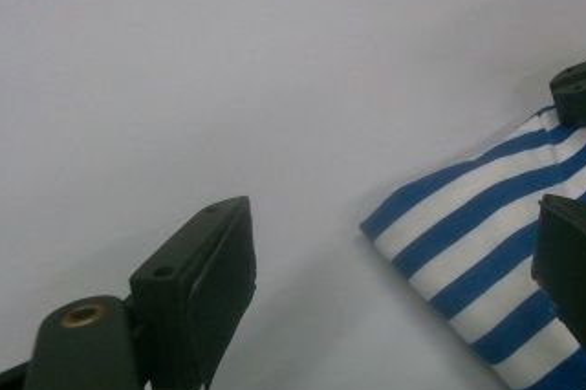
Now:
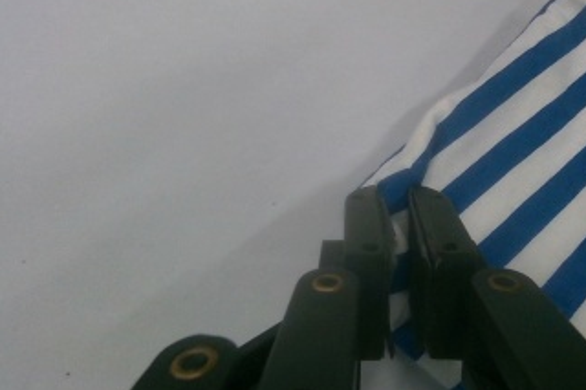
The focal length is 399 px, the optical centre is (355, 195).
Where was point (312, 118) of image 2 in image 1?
[370, 165]
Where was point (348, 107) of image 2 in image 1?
[395, 160]
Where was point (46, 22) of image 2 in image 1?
[186, 84]
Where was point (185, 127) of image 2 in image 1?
[282, 164]
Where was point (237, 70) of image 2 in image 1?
[317, 128]
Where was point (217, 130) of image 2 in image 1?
[304, 168]
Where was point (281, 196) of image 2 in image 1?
[349, 217]
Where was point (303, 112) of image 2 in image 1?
[363, 161]
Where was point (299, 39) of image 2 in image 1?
[360, 109]
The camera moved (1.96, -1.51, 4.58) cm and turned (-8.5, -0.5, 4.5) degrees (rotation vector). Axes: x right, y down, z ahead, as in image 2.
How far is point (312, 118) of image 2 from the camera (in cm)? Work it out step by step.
In image 1: (370, 165)
Lens distortion: small
With the camera's turn undone = (370, 165) rotated by (8.5, 0.5, -4.5) degrees = (369, 103)
Disparity in x = 369 - 312 = 57 px
Pixels from centre = 369 - 355 = 14 px
Depth = (focal length * move right - pixels from centre * move ahead) / disparity = (399 * 1.96 - 14 * 4.58) / 57 = (782.04 - 64.12) / 57 = 717.92 / 57 = 12.6 cm
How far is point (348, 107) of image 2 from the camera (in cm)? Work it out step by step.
In image 1: (395, 160)
Lens distortion: small
With the camera's turn undone = (395, 160) rotated by (8.5, 0.5, -4.5) degrees = (394, 96)
Disparity in x = 394 - 348 = 46 px
Pixels from centre = 394 - 355 = 39 px
Depth = (focal length * move right - pixels from centre * move ahead) / disparity = (399 * 1.96 - 39 * 4.58) / 46 = (782.04 - 178.62) / 46 = 603.42 / 46 = 13.1 cm
